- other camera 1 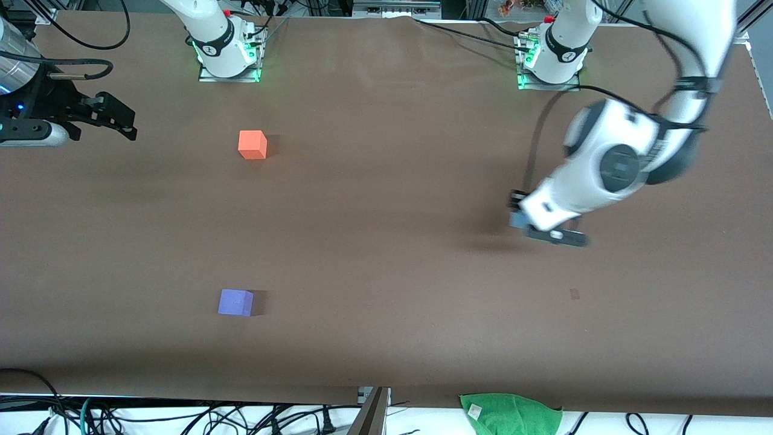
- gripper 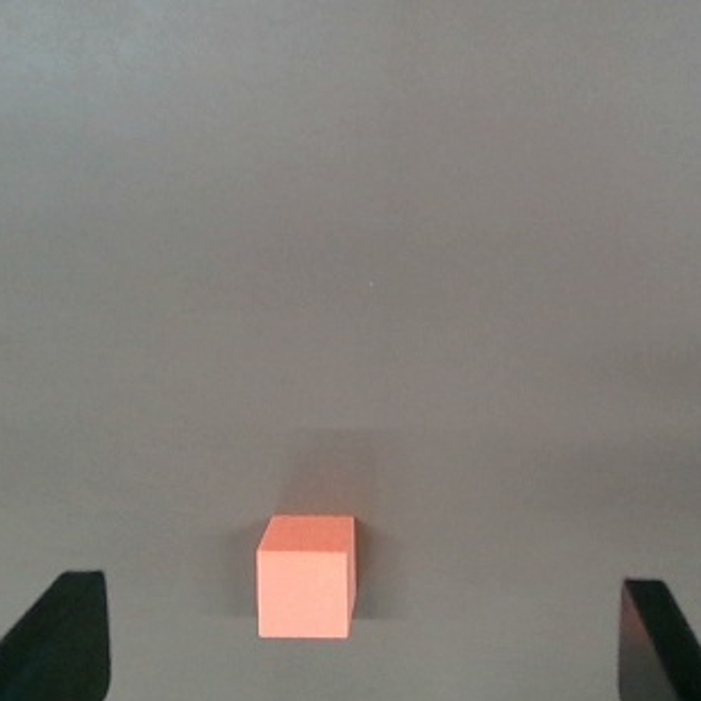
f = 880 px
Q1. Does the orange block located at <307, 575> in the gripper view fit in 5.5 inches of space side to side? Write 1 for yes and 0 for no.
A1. 1

